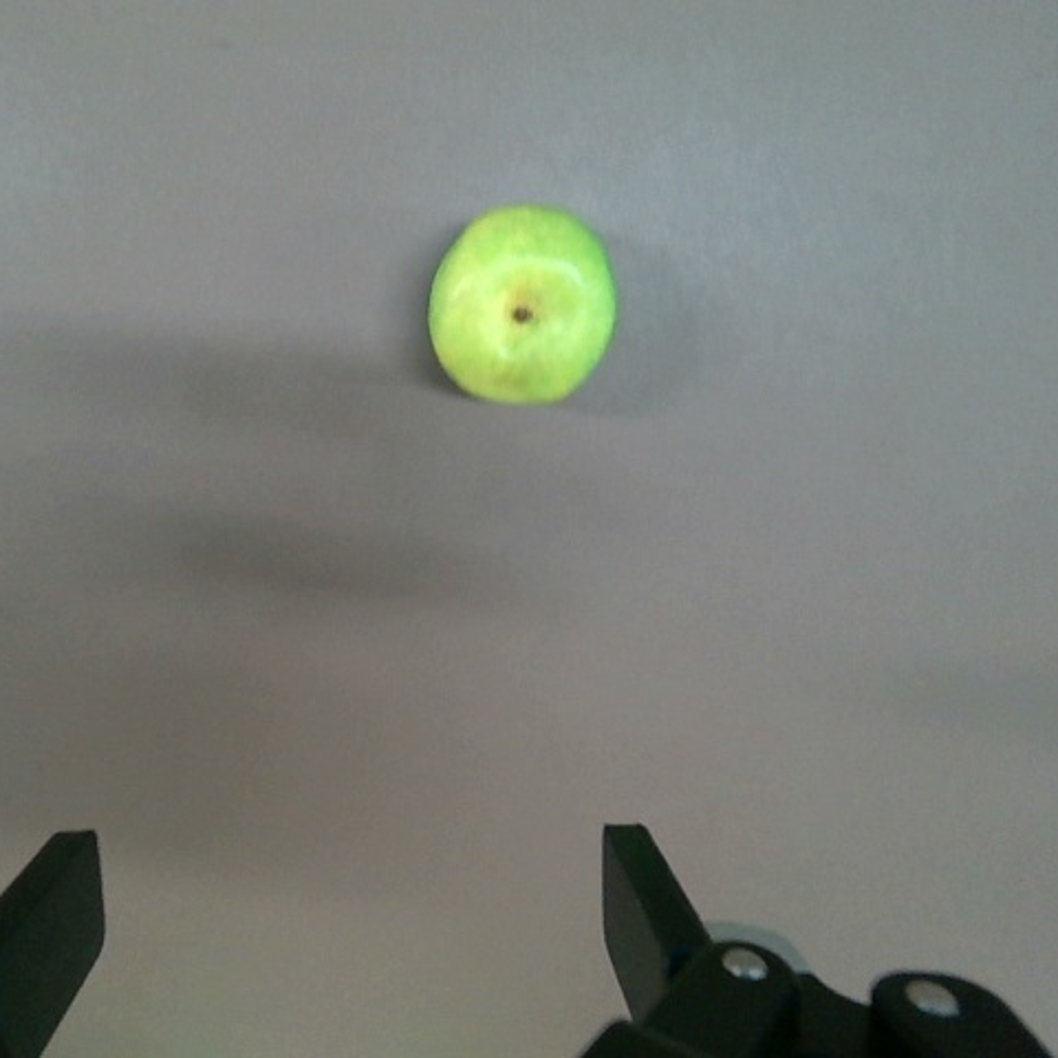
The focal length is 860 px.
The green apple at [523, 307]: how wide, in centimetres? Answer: 7.2
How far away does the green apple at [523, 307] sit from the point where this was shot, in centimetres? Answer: 33.0
